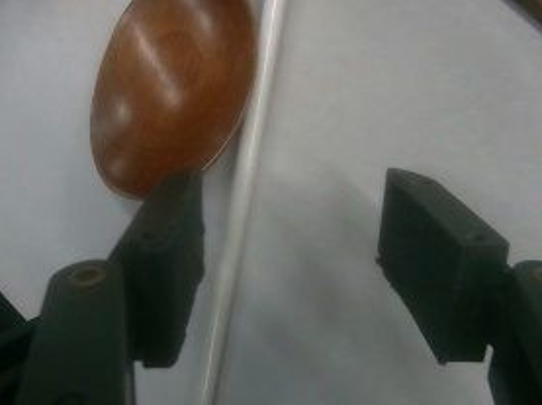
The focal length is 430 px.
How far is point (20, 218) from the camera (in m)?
0.124
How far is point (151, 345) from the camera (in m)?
0.066
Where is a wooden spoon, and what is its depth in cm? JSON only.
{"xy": [180, 55], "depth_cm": 10.6}
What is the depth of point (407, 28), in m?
0.123
